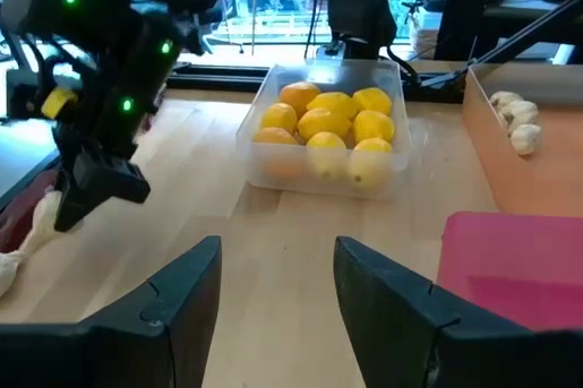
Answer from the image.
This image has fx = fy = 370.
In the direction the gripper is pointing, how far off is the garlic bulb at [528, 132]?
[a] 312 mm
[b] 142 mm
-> [a]
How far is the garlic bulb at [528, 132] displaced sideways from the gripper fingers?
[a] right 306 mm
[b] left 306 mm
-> [a]
